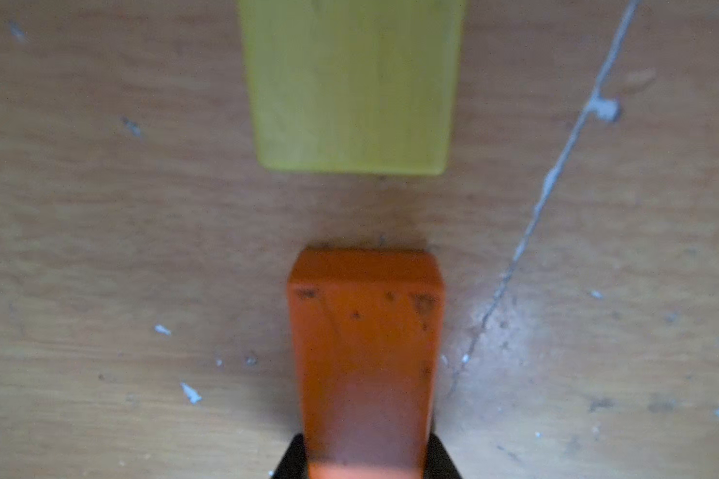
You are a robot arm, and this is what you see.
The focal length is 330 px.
1. how far is the flat orange plank at x=365, y=336 off the gripper line vertically in the hand cam
[centimetres]
The flat orange plank at x=365, y=336 is 4.9 cm up.
2. In this picture, how far from the camera is the flat orange plank at x=365, y=336, in centimetres?
Around 6.2 cm.
